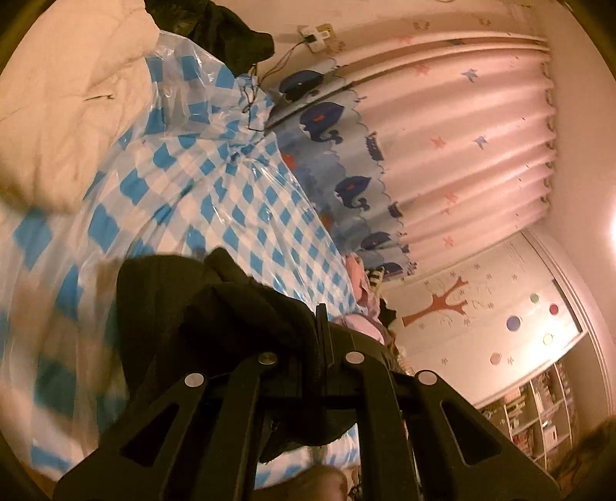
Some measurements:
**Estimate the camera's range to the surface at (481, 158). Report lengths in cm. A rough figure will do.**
113

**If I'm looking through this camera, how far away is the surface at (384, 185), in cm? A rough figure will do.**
130

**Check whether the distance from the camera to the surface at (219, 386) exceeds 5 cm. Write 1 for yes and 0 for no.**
1

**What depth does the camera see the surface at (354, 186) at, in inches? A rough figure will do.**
52

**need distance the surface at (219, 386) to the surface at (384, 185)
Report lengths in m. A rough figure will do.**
1.40

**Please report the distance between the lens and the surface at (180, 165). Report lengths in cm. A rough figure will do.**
44

